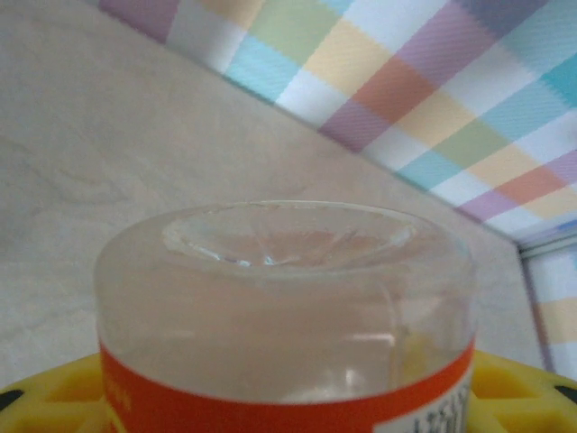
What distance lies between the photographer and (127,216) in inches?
14.28

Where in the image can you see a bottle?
(288, 298)

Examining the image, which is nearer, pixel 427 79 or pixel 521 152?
pixel 427 79

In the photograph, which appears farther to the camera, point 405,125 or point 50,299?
point 405,125

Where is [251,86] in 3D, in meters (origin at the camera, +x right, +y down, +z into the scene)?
(-0.047, -0.197, 0.529)

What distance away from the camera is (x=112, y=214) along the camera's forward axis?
35.6cm

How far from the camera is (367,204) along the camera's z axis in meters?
0.57

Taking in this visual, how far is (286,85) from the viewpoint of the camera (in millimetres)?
521

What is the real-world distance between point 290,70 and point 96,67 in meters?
0.25

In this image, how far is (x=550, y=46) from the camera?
0.43 meters

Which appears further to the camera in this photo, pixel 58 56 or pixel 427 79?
pixel 427 79

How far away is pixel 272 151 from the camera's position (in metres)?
0.51

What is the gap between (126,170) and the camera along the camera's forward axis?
38.2cm

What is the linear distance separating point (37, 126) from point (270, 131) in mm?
289

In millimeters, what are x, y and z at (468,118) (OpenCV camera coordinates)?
(282, -151, 535)

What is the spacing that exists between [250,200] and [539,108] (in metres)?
0.44

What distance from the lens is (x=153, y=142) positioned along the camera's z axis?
1.355ft

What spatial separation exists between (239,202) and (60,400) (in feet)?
1.27
